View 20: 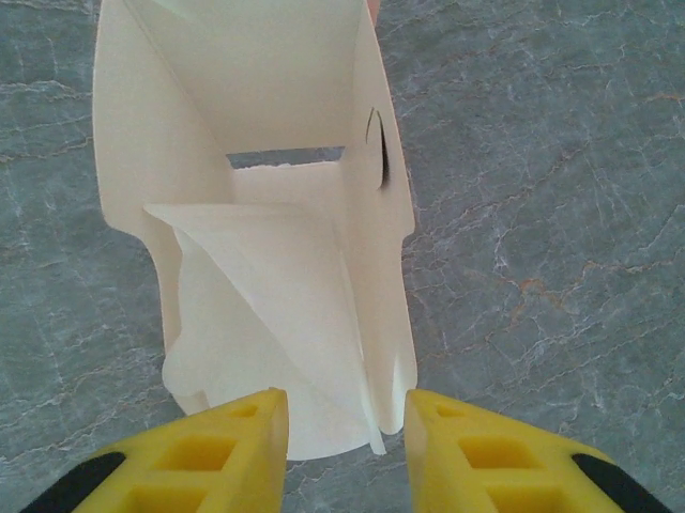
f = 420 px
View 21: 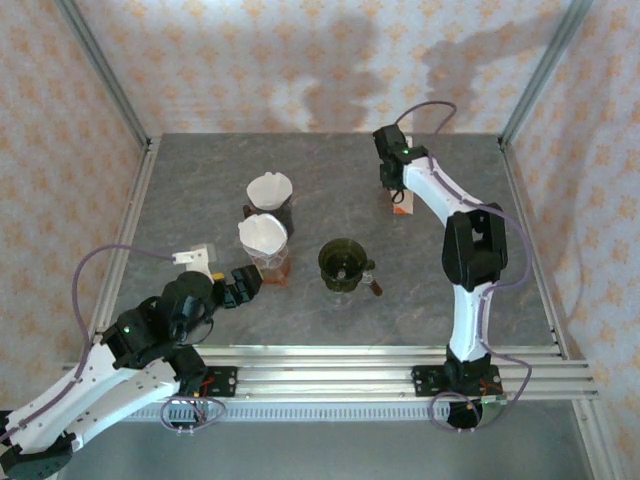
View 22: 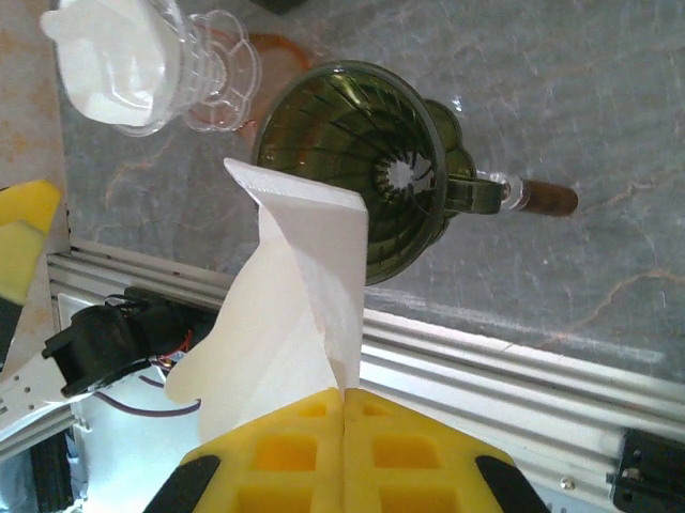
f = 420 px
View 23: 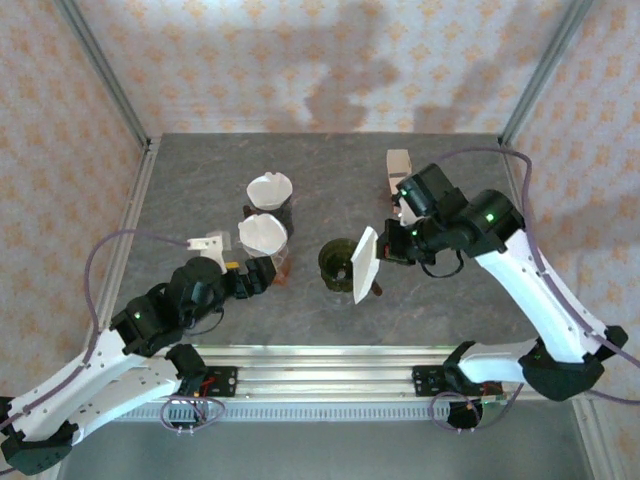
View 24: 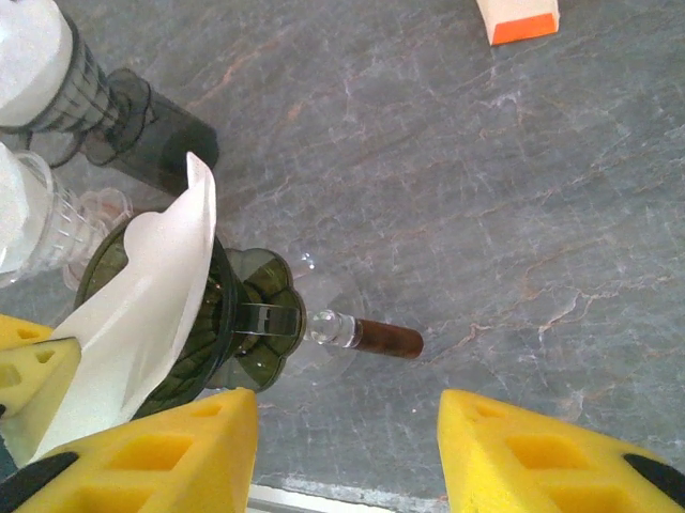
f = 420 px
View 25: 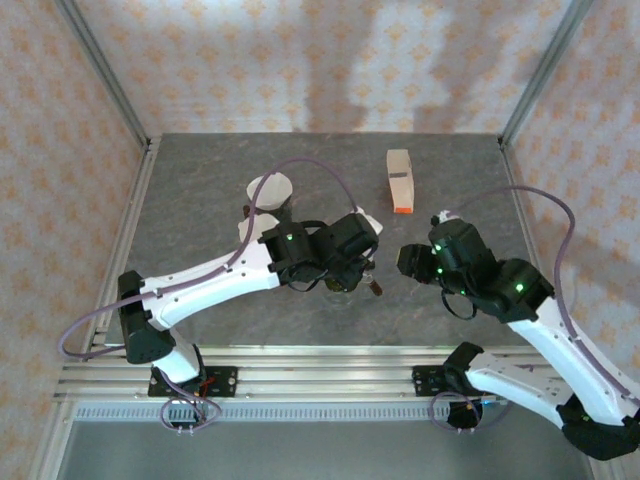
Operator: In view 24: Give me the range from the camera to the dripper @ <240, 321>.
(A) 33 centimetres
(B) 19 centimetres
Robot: (B) 19 centimetres
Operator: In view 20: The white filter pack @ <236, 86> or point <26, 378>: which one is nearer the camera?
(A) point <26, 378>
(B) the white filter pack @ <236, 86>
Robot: (B) the white filter pack @ <236, 86>
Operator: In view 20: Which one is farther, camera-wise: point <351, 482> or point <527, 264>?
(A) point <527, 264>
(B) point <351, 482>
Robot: (A) point <527, 264>
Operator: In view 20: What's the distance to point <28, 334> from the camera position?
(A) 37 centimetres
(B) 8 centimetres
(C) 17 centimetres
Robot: (C) 17 centimetres
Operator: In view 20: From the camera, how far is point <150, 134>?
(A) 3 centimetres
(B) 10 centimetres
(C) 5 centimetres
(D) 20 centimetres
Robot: (B) 10 centimetres
